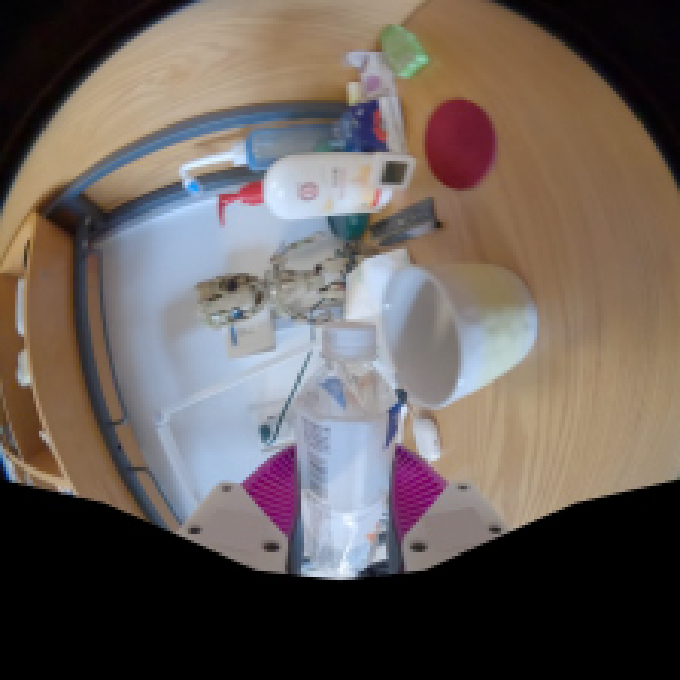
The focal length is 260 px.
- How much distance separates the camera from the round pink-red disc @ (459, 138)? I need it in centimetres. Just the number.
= 15.0
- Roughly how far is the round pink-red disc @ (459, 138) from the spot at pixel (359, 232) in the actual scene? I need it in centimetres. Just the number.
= 22.0
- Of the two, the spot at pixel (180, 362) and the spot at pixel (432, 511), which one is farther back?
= spot at pixel (180, 362)
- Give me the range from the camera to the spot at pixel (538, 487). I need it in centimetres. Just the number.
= 14.7
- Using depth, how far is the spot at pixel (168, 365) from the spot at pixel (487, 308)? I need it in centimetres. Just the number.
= 49.5
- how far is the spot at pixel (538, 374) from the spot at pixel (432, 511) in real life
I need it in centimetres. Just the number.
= 13.7
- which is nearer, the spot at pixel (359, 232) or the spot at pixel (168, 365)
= spot at pixel (359, 232)
